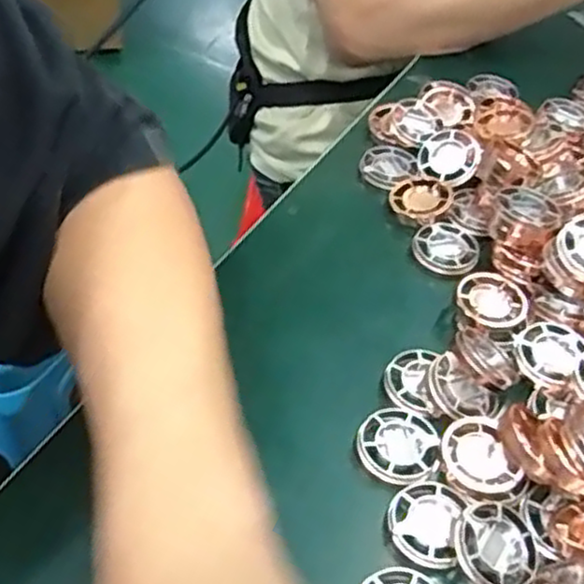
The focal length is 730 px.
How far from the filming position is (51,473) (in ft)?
1.065

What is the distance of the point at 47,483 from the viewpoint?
0.323 meters

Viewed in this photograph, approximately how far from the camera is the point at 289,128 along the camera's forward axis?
804 mm

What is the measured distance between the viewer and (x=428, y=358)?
382 mm

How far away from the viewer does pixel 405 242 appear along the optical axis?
0.456 meters

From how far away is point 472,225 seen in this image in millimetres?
463

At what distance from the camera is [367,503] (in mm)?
333

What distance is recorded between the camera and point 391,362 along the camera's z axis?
381 mm

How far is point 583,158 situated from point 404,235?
136 mm

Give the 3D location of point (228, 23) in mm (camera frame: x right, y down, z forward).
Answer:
(-219, -902, 2558)

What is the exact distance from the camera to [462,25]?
588 mm

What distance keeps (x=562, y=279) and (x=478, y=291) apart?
0.048 meters

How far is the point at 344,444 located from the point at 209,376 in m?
0.100

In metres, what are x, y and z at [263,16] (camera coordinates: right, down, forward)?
(-0.032, -0.289, 0.798)

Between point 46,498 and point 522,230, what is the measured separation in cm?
29.7

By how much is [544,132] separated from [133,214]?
305mm

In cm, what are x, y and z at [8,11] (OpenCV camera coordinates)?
(-11.0, -10.7, 29.0)
